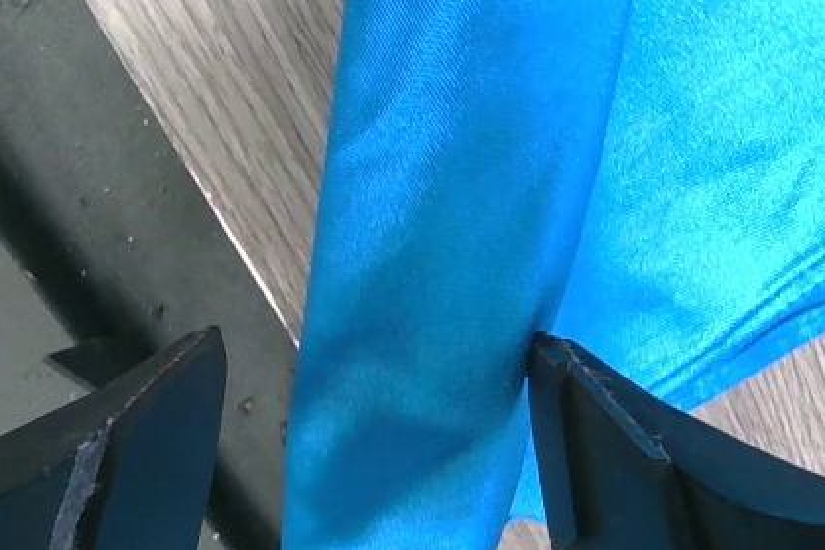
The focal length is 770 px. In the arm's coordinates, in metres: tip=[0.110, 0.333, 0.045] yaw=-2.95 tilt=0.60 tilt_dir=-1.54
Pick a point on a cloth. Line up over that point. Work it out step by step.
Cloth: at (676, 95)
Spot straight below the gripper: (378, 360)
Gap right in the picture ~ 0.070 m
Gap up in the picture ~ 0.049 m
Picture right, in the arm's axes = (cos(yaw), sin(yaw)) = (cos(-2.95), sin(-2.95)) = (-0.982, -0.190)
Picture up, in the arm's axes = (-sin(yaw), cos(yaw)) = (0.190, -0.982)
Move = gap right * picture right + gap up * picture up = 0.070 * (-0.982, -0.190) + 0.049 * (0.190, -0.982) = (-0.059, -0.061) m
Target = tip + move = (0.110, 0.333) + (-0.059, -0.061) = (0.051, 0.272) m
Distance to move = sqrt((-0.059)**2 + (-0.061)**2) = 0.085 m
Lined up to begin with (within 0.02 m)? 0.085 >= 0.02, so no
